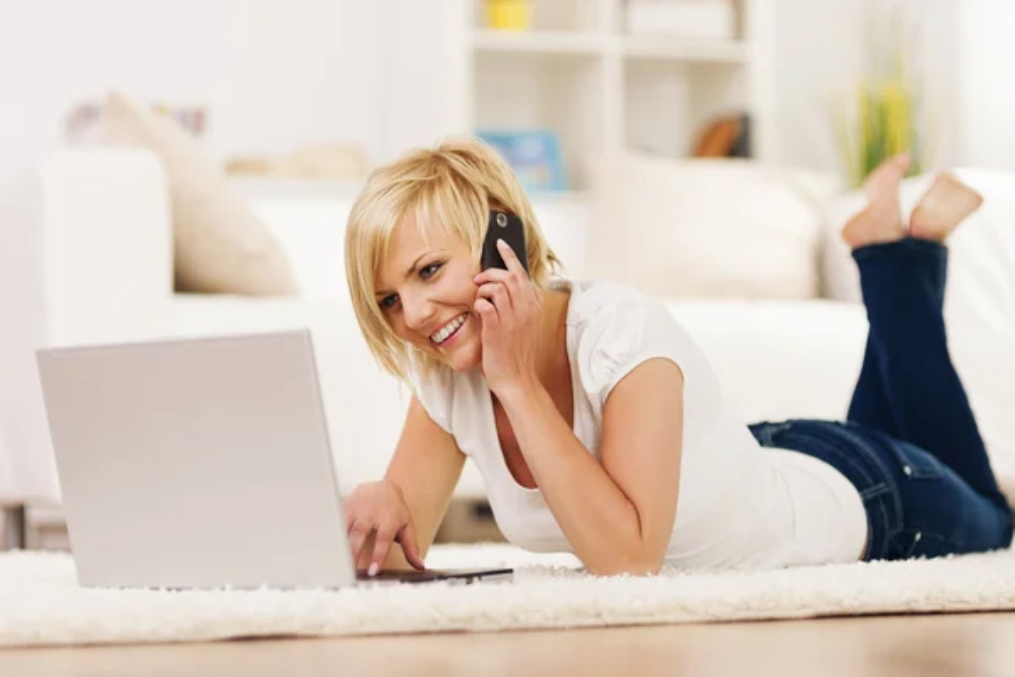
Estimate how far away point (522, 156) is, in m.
4.55
